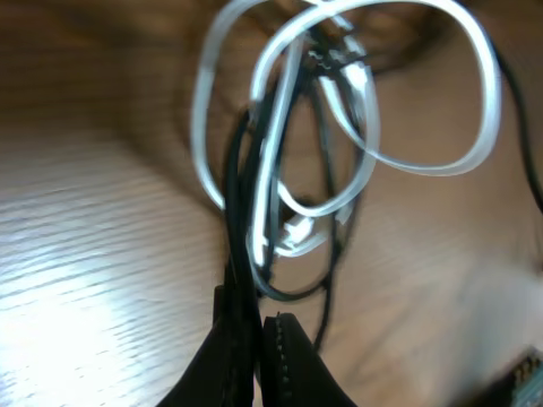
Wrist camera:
How far away from the viewer does the point at (365, 46) sit? (in cm) Round it. Leave out the unit. Answer: 19
Give me the range from the camera to the point at (493, 109). (in cm) Round it. Leave out the unit. Answer: 29
Check if the point at (496, 301) is closer to camera than the point at (86, 29). Write 1 for yes and 0 for no. Answer: 0
is the point at (114, 329) further away than 38 centimetres from cam
Write 1 for yes and 0 for no. Answer: 0
Estimate the real-world distance between the point at (278, 54) and the point at (365, 46). (in cm) Round it. Leave out the unit. Answer: 6
What's the depth of the point at (356, 273) in this frame? (in cm) Round it. Leave out the unit. Answer: 24
What's the straight distance from the point at (86, 29) over to the point at (493, 109)? (in cm) Round it. Leave out the unit. Answer: 29
